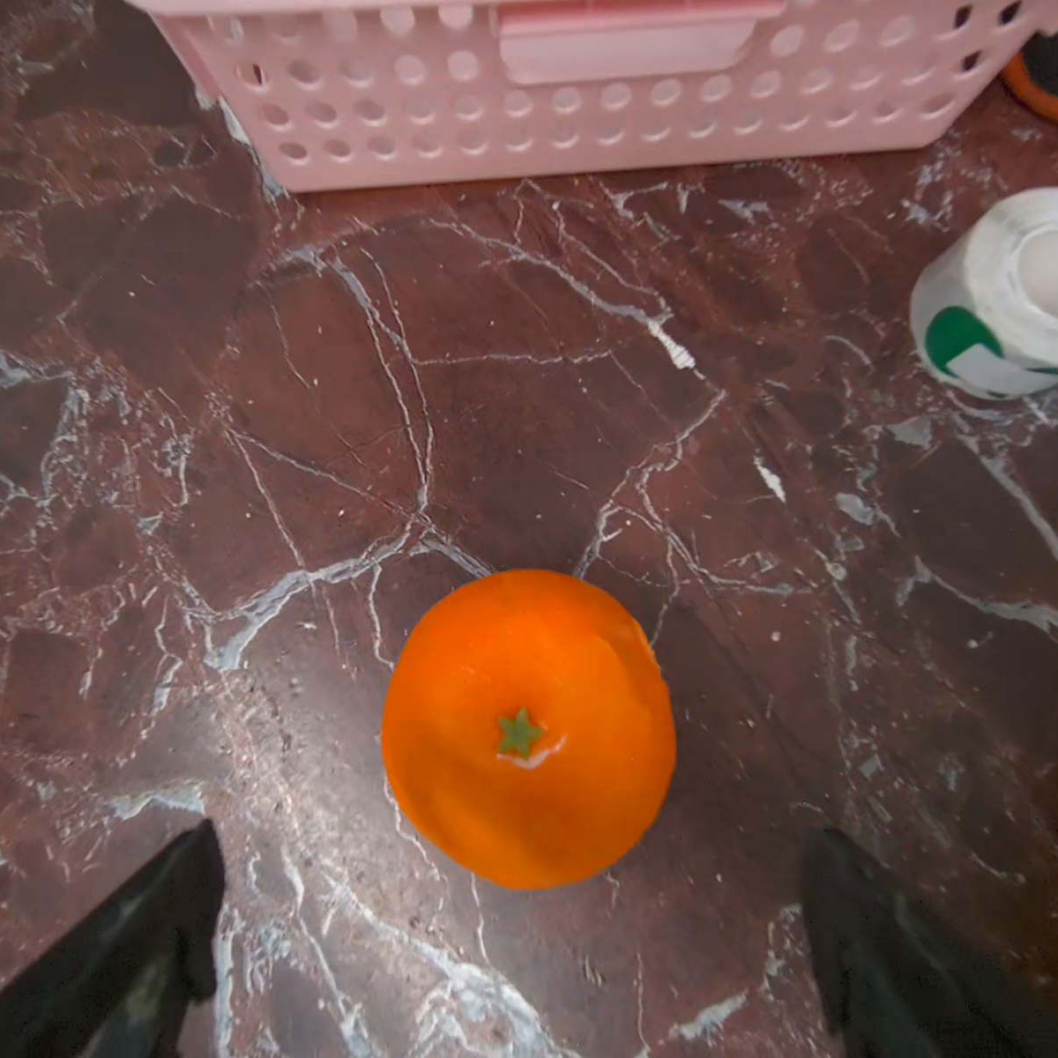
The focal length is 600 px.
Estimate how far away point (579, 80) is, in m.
0.18
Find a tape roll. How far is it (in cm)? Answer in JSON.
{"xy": [1034, 302], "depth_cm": 17.9}
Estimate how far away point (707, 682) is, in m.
0.19
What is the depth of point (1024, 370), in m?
0.18
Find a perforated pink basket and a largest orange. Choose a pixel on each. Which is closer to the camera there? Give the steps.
Perforated pink basket: at (364, 93), depth ≈ 17.9 cm
Largest orange: at (529, 718), depth ≈ 13.8 cm
Compare the depths: 13.8 < 17.9
Closer to the camera: largest orange
